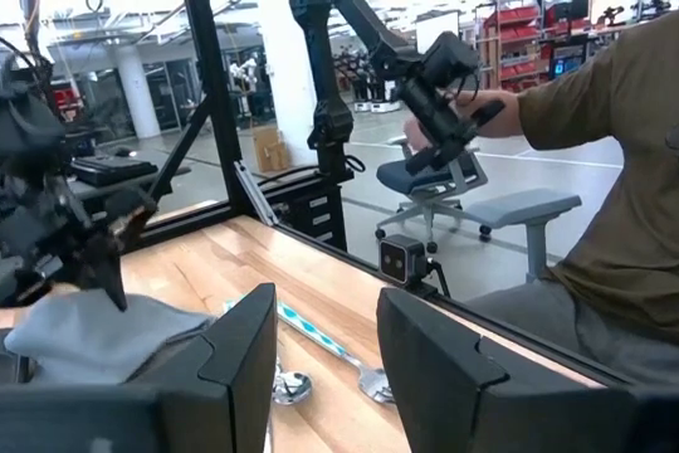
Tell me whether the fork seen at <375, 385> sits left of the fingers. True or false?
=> false
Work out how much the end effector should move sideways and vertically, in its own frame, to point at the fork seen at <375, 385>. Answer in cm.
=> right by 5.8 cm, down by 17.4 cm
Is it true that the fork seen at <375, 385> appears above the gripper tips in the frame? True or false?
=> false
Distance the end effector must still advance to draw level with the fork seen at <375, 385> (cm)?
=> 16.9 cm
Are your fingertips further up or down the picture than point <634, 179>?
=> down
